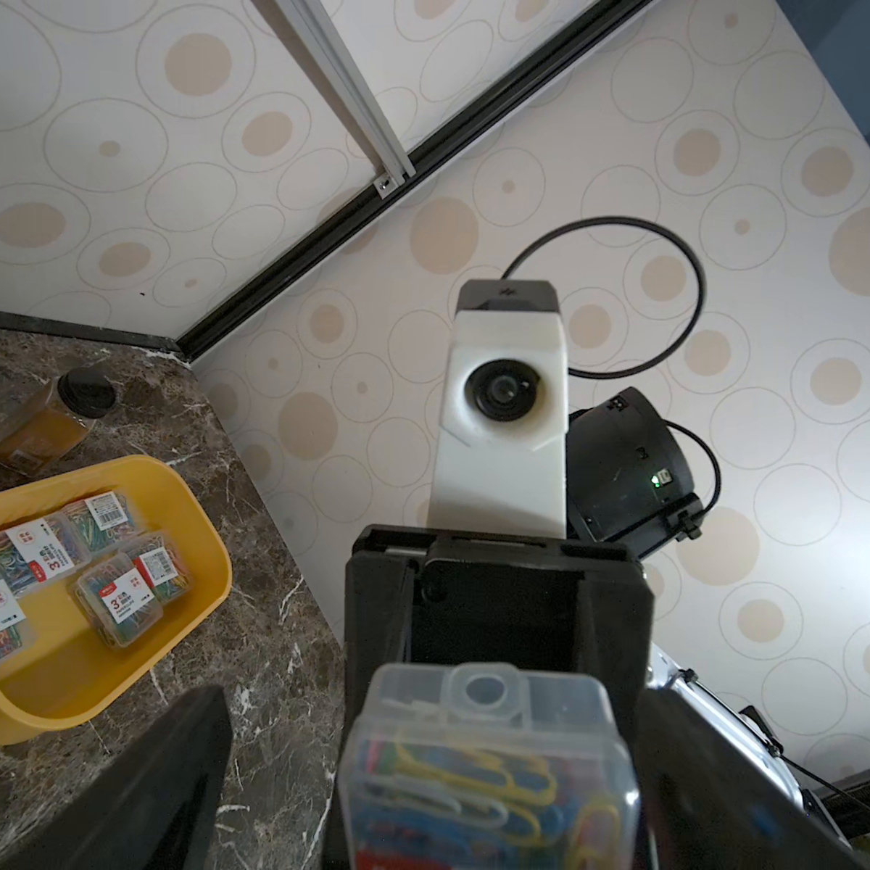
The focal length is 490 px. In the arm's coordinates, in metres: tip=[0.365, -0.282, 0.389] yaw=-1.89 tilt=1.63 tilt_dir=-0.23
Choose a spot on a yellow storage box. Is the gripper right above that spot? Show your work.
Yellow storage box: at (52, 686)
Where the gripper would land: (431, 710)
Error right in the image ≈ 0.014 m (measured parallel to the ground, though from here the point appears left of the landing spot)
Error up in the image ≈ 0.215 m
Image right, in the arm's axes = (cos(yaw), sin(yaw)) = (cos(-1.89), sin(-1.89)) = (-0.314, -0.949)
Image up, in the arm's axes = (-sin(yaw), cos(yaw)) = (0.949, -0.314)
Move = error right * image right + error up * image up = 0.014 * (-0.314, -0.949) + 0.215 * (0.949, -0.314) = (0.200, -0.081) m
New position = tip + move = (0.365, -0.282) + (0.200, -0.081) = (0.565, -0.363) m
Length of the move = sqrt(0.200^2 + (-0.081)^2) = 0.216 m
Lined up (within 0.02 m)? 0.216 >= 0.02, so no
